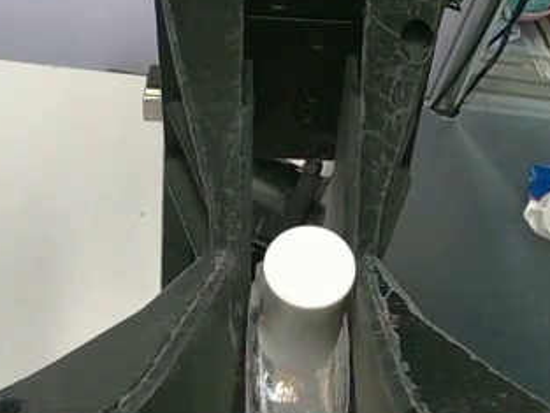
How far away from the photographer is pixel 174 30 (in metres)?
0.171

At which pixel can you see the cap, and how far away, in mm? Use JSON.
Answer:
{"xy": [306, 275], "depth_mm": 126}

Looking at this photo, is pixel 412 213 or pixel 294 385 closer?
pixel 294 385

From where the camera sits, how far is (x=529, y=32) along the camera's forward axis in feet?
3.548

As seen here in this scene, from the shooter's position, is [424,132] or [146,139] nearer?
[146,139]

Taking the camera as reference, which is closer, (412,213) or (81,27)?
(412,213)

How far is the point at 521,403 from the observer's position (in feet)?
0.253

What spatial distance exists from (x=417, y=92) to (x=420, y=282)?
55.8 cm

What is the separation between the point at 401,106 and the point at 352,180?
0.80 inches

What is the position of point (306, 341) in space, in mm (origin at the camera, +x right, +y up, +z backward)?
(6, -24, -135)

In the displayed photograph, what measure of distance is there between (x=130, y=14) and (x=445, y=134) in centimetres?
37.6

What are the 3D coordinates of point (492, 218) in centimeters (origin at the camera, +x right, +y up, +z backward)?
(23.1, -1.3, -79.2)

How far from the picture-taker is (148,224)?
27.11 inches

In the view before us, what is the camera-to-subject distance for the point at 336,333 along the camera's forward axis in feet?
0.445

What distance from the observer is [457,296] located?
71.1 cm

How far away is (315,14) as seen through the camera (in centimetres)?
19.4

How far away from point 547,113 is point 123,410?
3.121ft

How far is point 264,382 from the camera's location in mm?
152
